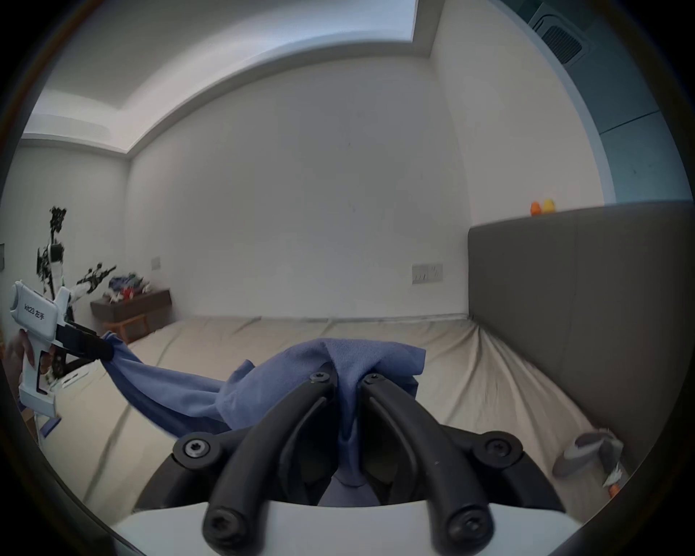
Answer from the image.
Judging from the image, how far is the surface at (318, 213) from the surface at (307, 230)? No need to be exact. Write numbers in words. four inches
What's the range from the camera to the surface at (351, 102)? No need to be exact. Write numbers in words. thirty-eight inches
Quick one: depth of the surface at (262, 295)? No need to be exact. Write numbers in words. forty-eight inches
Tell me the distance between the camera and the surface at (366, 268). No need to be exact. Write numbers in words. forty-four inches
Give me the range from the camera to the surface at (307, 230). No need to be exact. Write numbers in words. forty-four inches
Quick one: depth of the surface at (340, 226)? No need to be exact. Write numbers in words. forty-three inches
